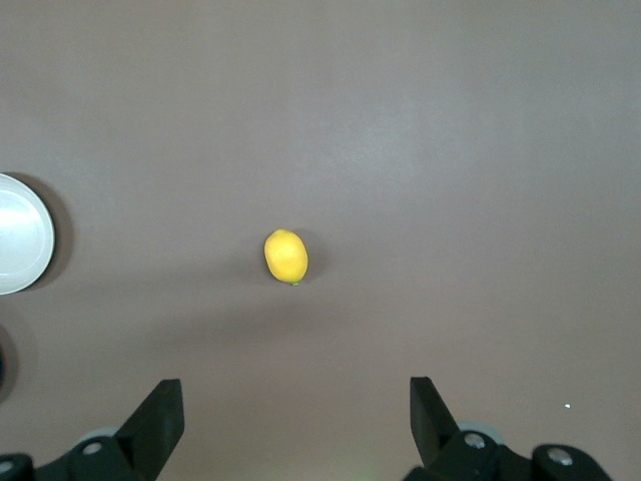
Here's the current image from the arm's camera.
Measured at the fingertips, my distance to the lemon at (x=285, y=255) is 40.6 centimeters.
